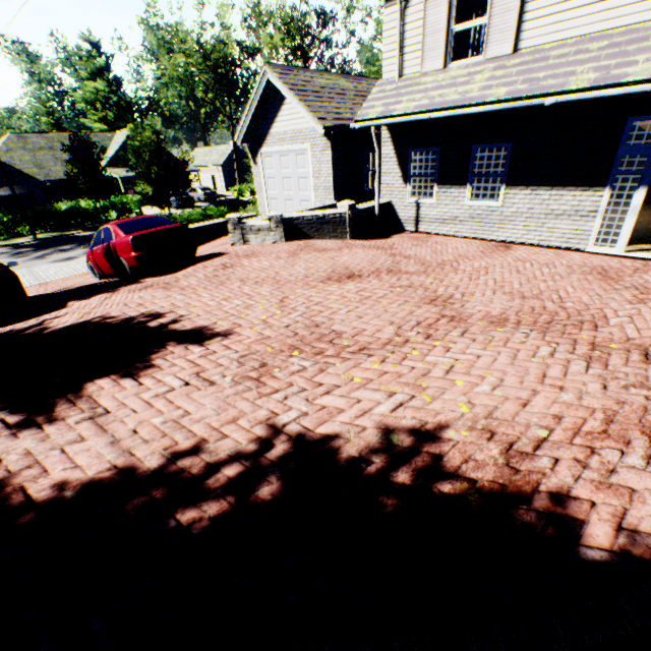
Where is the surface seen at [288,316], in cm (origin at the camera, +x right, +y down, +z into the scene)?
(-64, -15, 564)

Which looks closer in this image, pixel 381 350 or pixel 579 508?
pixel 579 508

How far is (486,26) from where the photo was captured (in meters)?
7.95

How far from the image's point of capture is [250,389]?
3969mm

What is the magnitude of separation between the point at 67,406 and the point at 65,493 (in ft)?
4.73

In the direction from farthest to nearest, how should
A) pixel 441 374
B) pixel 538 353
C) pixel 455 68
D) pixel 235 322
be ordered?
1. pixel 455 68
2. pixel 235 322
3. pixel 538 353
4. pixel 441 374

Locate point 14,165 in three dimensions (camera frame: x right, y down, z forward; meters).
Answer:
(-29.85, -15.39, 31.27)

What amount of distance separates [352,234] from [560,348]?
23.6 ft

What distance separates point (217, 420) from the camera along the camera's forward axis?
3.54 meters

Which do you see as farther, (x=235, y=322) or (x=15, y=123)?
(x=15, y=123)

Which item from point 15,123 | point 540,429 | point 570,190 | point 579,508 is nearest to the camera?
point 579,508

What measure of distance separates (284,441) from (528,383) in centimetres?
294

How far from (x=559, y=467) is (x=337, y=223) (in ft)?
29.0

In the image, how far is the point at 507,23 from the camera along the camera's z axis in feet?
25.2

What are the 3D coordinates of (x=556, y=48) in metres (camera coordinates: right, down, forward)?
(5.17, -6.19, 7.27)

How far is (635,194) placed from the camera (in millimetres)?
7453

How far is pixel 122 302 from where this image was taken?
6.90 meters

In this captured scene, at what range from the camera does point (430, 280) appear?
7035mm

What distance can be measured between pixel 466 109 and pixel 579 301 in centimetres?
522

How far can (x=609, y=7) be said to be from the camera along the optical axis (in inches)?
261

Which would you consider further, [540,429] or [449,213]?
[449,213]

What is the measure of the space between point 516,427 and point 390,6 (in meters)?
11.8

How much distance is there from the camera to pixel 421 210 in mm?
10984
